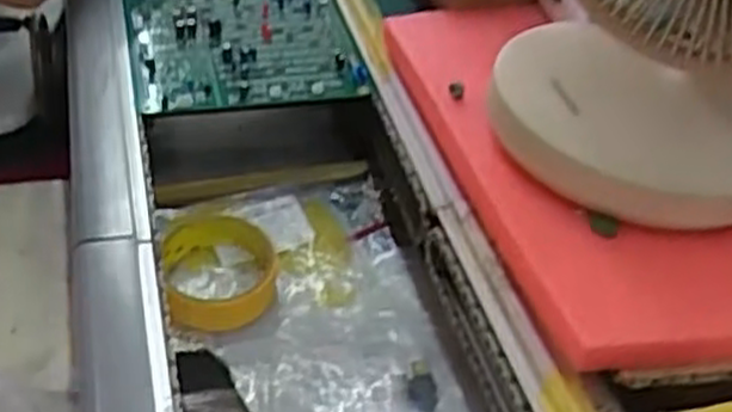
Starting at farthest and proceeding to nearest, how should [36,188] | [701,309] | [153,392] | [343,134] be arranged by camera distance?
[36,188], [343,134], [701,309], [153,392]

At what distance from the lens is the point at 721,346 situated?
1.731 ft

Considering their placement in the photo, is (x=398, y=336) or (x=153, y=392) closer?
(x=153, y=392)

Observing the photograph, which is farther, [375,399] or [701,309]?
[375,399]

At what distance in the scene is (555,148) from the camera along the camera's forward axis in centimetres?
58.1

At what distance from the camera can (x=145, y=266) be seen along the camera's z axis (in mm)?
557

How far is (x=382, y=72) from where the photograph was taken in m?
0.733

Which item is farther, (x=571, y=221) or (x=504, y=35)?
(x=504, y=35)

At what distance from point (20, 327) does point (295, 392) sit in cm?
30.4

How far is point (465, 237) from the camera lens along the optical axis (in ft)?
1.977

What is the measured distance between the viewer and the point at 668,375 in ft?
1.698

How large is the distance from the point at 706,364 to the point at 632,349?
0.155ft

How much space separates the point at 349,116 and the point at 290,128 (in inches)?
2.21

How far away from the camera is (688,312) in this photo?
0.535 metres

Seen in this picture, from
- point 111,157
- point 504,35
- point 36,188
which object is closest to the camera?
point 111,157

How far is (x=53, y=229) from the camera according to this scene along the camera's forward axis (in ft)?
2.826

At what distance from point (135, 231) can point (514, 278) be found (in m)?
0.231

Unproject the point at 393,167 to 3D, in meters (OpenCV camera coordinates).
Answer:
(0.021, -0.030, 0.748)

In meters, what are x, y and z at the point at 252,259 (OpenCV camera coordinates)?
(-0.083, 0.039, 0.682)

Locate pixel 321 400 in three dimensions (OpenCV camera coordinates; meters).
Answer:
(-0.028, 0.123, 0.601)

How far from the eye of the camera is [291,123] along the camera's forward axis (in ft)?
2.686

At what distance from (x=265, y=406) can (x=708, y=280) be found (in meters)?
0.272

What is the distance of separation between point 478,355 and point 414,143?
16.6 cm
